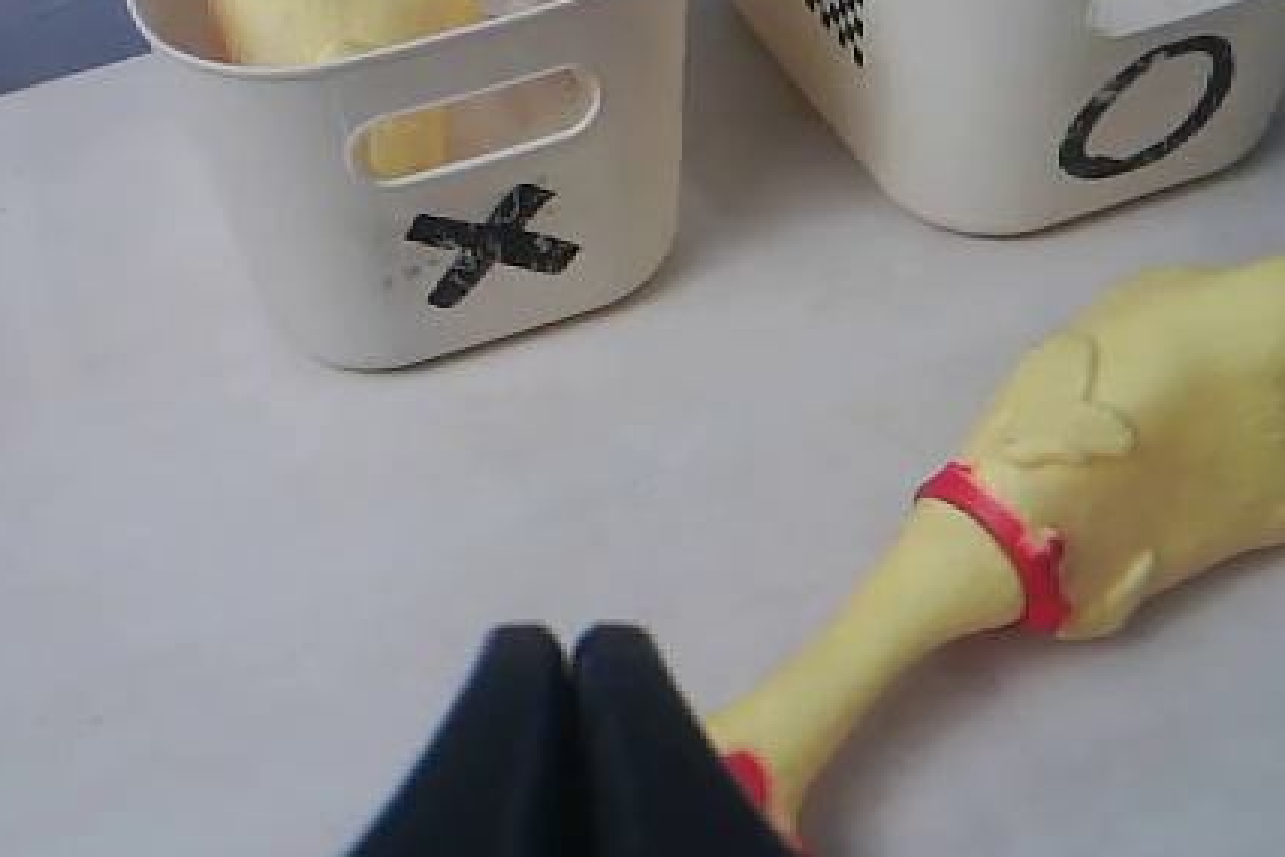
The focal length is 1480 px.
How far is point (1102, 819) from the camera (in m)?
0.40
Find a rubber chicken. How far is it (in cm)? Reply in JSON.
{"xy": [1174, 439], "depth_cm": 39.4}
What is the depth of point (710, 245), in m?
0.56
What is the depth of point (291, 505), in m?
0.49
